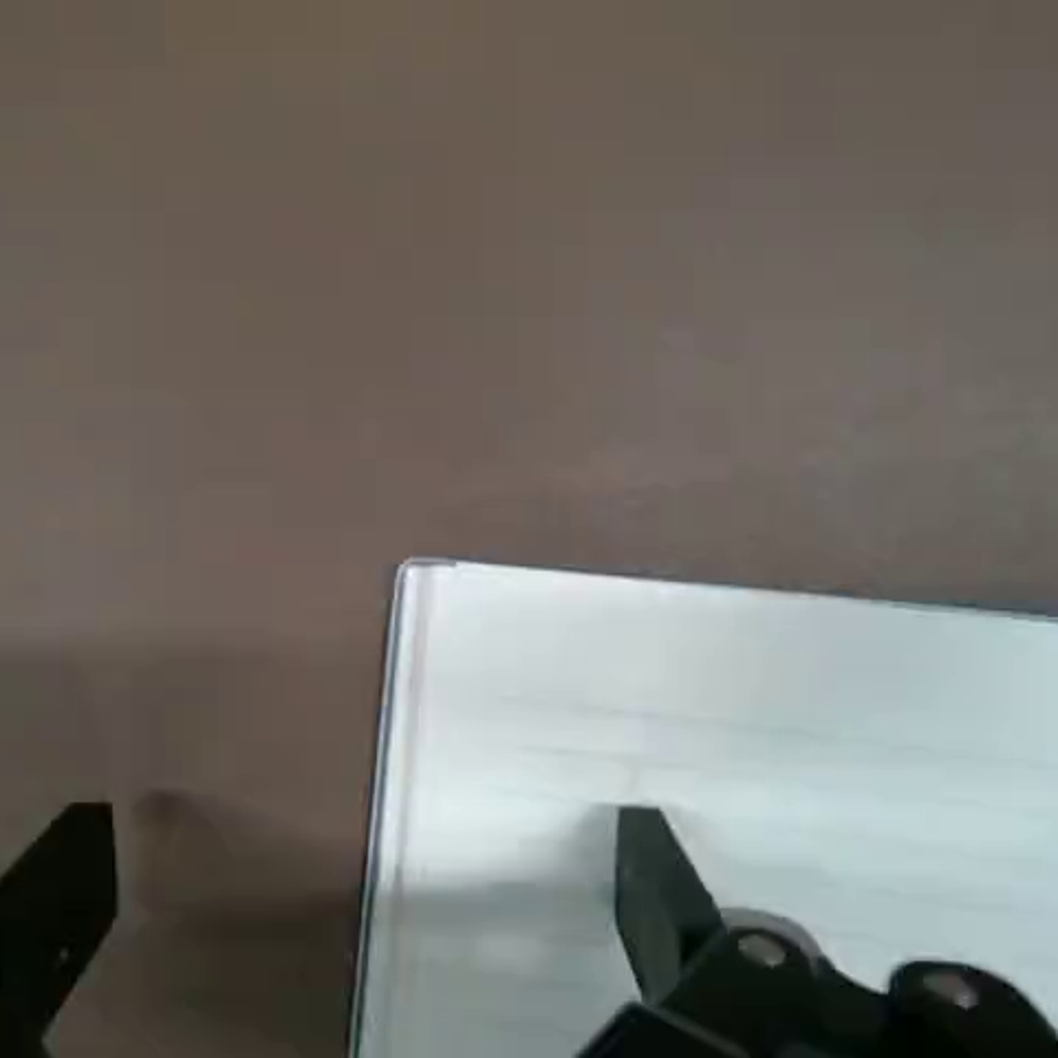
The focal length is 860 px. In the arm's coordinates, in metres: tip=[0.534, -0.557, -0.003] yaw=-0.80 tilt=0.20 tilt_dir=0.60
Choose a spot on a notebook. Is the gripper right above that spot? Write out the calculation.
Notebook: at (876, 772)
Spot straight below the gripper: (370, 818)
Offset right in the picture ≈ 0.088 m
Offset up in the picture ≈ 0.010 m
Picture right, in the arm's axes = (cos(yaw), sin(yaw)) = (cos(-0.80), sin(-0.80)) = (0.697, -0.717)
Picture up, in the arm's axes = (-sin(yaw), cos(yaw)) = (0.717, 0.697)
Move = offset right × picture right + offset up × picture up = 0.088 × (0.697, -0.717) + 0.010 × (0.717, 0.697) = (0.069, -0.056) m
Goal = tip + move = (0.534, -0.557) + (0.069, -0.056) = (0.603, -0.613) m
Length of the move = √(0.069² + (-0.056)²) = 0.089 m
Lined up (within 0.02 m)? 0.089 ≥ 0.02, so no
